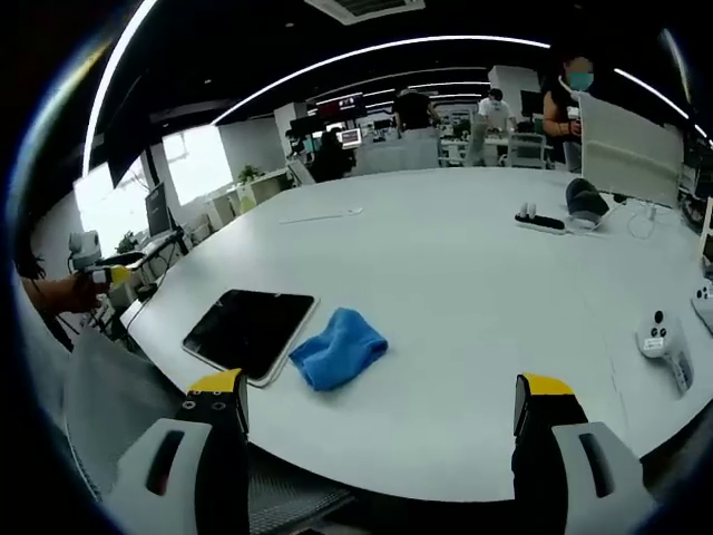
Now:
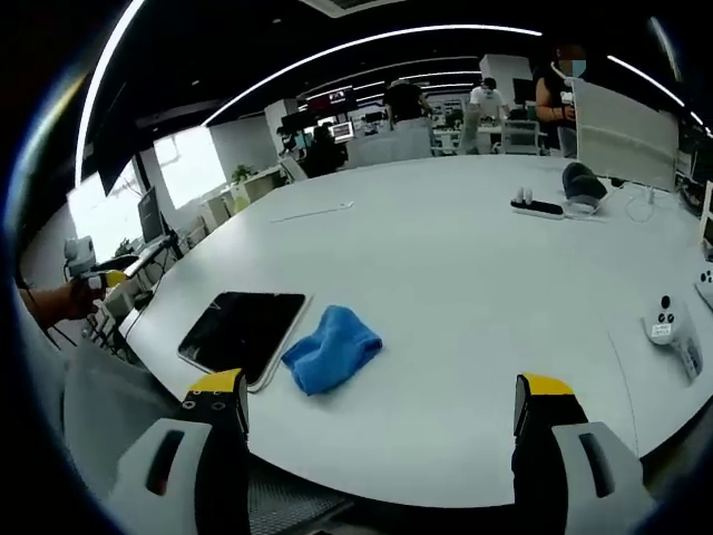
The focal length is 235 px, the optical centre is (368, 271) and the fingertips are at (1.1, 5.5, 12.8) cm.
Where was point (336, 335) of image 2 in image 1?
[344, 336]
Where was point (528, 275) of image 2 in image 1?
[530, 288]
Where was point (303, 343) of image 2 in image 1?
[310, 343]
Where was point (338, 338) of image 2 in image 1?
[345, 339]
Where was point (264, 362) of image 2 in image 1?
[271, 359]
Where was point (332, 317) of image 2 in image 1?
[340, 319]
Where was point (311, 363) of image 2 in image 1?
[319, 362]
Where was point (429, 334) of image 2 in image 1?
[433, 339]
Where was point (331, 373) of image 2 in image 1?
[337, 372]
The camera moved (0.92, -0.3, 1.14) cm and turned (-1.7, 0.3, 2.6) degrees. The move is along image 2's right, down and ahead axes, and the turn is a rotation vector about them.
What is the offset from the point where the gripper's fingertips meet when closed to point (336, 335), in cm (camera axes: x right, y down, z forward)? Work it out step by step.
In image 1: (344, 336)
Lens distortion: small
Without the rotation = (344, 336) rotated by (1.7, -0.3, -2.6) degrees = (346, 330)
Disparity in x = 346 - 336 = 10 px
Pixels from centre = 346 - 368 = -22 px
Depth = (focal length × move right - pixels from centre × move ahead) / disparity = (235 × 0.92 - (-22) × 1.14) / 10 = (216.2 - (-25.08)) / 10 = 241.28 / 10 = 24.1 cm
Right of the camera ≈ -3.5 cm
Down from the camera ≈ 6.7 cm
Offset = (right, down, depth) - fingertips = (-3.5, 6.7, 24.1) - (1.1, 5.5, 12.8) = (-4.6, 1.2, 11.3) cm
Is that point where the fingertips would close? no
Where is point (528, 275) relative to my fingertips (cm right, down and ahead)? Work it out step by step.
In image 1: (530, 288)
Lens distortion: too large to triangulate
Depth by eye ≈ 26.7 cm
Right of the camera ≈ 21.7 cm
Down from the camera ≈ 0.5 cm
Offset = (right, down, depth) - fingertips = (21.7, 0.5, 26.7) - (1.1, 5.5, 12.8) = (20.6, -5.0, 13.9) cm
Is that point where the fingertips would close? no
